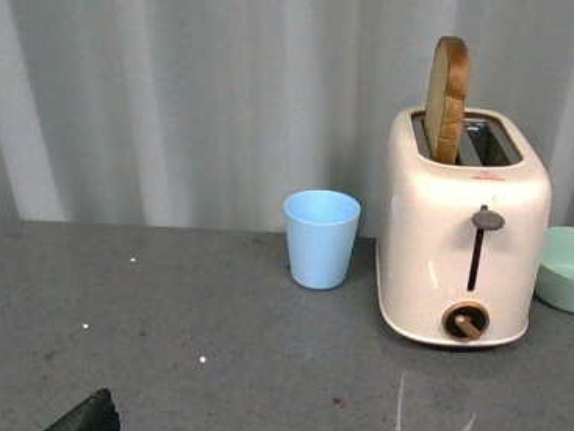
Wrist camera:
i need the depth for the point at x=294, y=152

The depth is 70.6 centimetres.

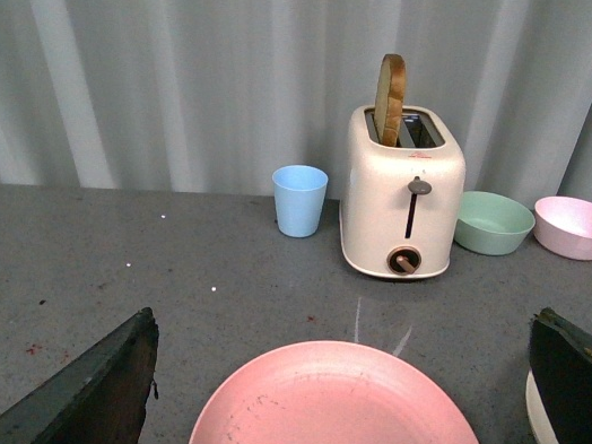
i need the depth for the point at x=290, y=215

The depth is 62.2 centimetres.

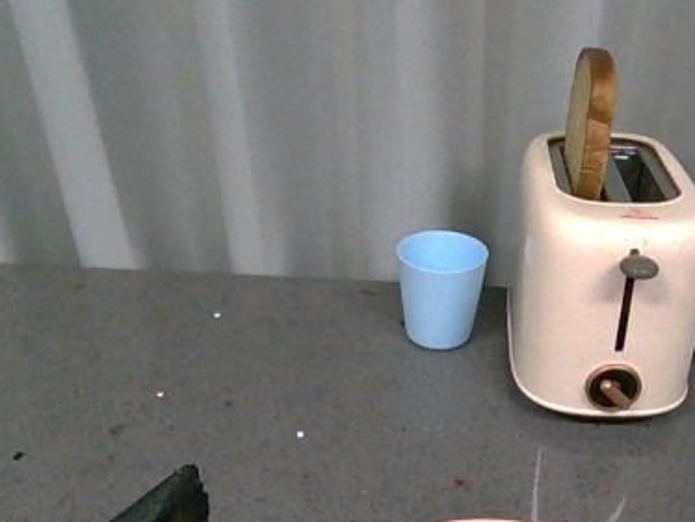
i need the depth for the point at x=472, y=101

The depth is 68.9 centimetres.

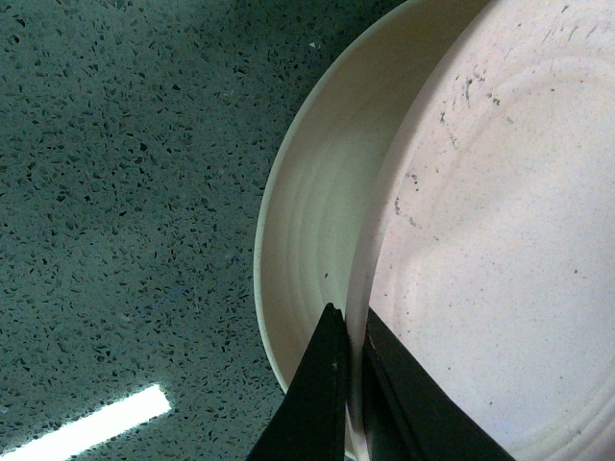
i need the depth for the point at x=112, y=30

The depth is 13.3 centimetres.

